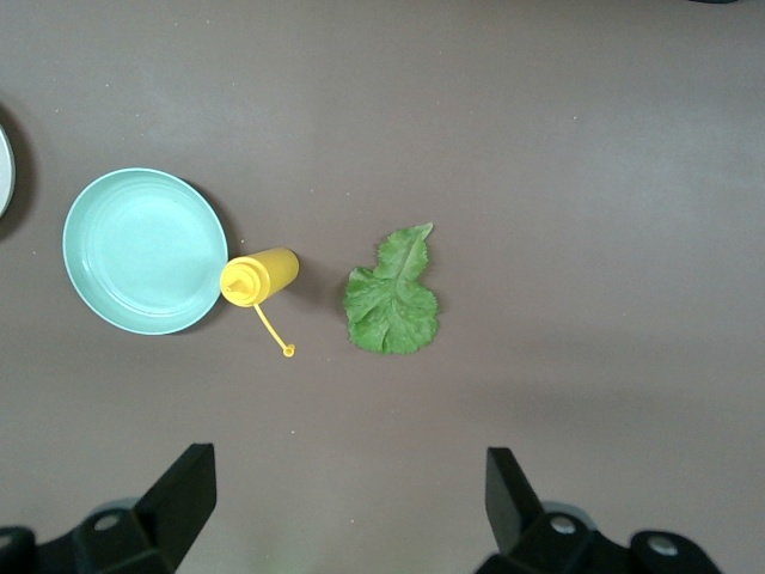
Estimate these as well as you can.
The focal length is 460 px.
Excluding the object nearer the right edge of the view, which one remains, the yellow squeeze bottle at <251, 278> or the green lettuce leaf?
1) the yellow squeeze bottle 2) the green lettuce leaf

1)

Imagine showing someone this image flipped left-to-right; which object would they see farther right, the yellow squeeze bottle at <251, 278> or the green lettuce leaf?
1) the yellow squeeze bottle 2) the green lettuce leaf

1)

